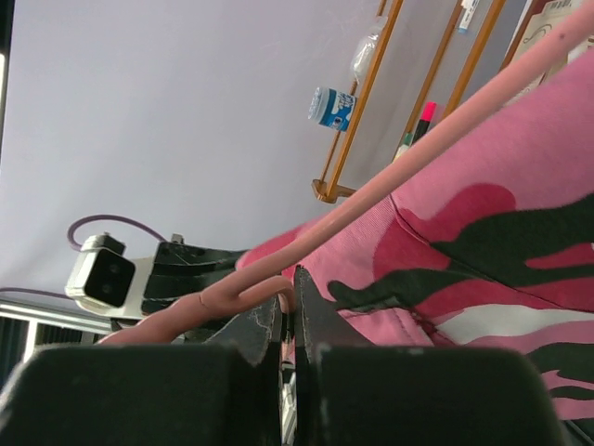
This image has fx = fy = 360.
pixel [160, 175] range from camera ... 77.7 cm.
closer to viewer pixel [158, 295] vs pixel [199, 184] ... Pixel [158, 295].
lens-to-pixel [155, 51] distance ... 70.9 cm.
